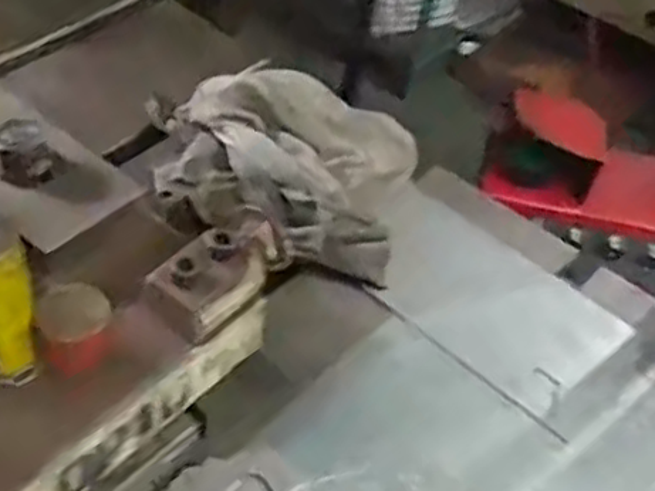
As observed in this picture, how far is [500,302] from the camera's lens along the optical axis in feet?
2.384

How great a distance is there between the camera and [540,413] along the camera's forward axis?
0.682 meters

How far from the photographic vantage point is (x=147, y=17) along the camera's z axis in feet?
3.309

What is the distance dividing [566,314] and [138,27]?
584mm

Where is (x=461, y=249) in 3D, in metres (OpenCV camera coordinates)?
(0.114, 0.003, 0.753)

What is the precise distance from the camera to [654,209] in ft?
4.012

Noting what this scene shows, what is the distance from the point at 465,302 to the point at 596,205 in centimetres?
58.8

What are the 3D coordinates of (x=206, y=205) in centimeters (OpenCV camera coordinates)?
(-10.5, -3.5, 75.5)

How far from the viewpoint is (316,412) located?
652 millimetres

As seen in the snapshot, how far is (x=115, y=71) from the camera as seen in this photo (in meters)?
1.006

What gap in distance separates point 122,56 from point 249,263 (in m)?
0.558

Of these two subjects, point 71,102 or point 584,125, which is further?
point 584,125

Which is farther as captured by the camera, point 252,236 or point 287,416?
point 287,416

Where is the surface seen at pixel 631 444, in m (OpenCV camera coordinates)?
(0.226, 0.149, 0.661)

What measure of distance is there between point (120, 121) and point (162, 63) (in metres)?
0.086

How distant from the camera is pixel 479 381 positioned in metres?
0.672

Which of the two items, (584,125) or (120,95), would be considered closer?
(120,95)

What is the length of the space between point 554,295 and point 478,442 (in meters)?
0.175

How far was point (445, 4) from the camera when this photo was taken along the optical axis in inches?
97.83

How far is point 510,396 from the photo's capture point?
0.678m

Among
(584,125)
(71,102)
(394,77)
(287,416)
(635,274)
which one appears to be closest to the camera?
(287,416)

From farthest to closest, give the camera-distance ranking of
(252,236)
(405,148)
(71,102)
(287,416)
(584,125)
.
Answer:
(584,125), (71,102), (405,148), (287,416), (252,236)

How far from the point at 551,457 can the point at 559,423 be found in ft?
0.127
